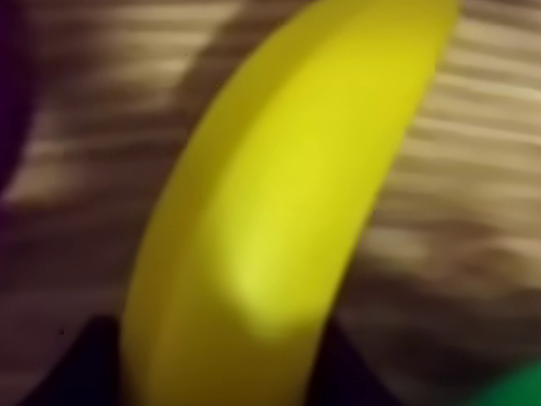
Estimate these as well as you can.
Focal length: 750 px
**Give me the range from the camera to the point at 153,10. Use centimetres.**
About 14.3 centimetres.

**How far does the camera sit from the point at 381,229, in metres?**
Roughly 0.154 metres from the viewpoint.

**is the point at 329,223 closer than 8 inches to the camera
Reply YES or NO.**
YES.

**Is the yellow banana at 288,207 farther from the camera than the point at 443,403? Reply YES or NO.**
NO.

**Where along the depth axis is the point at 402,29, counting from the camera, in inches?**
4.4 inches or so.

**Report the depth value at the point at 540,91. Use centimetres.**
I'd say 14.8 centimetres.

